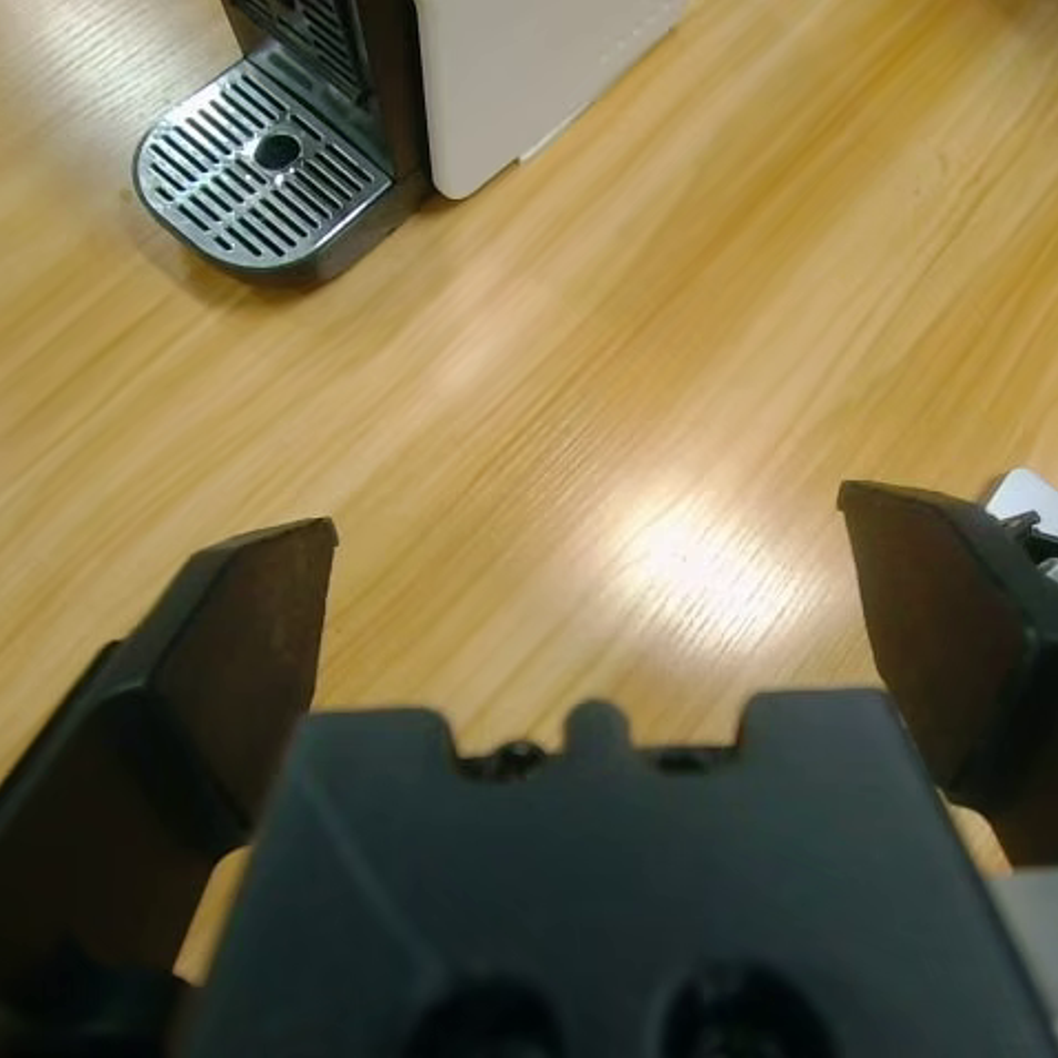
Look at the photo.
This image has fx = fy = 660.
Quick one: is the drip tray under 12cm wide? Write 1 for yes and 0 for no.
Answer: 1
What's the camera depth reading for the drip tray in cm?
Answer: roughly 26.0cm
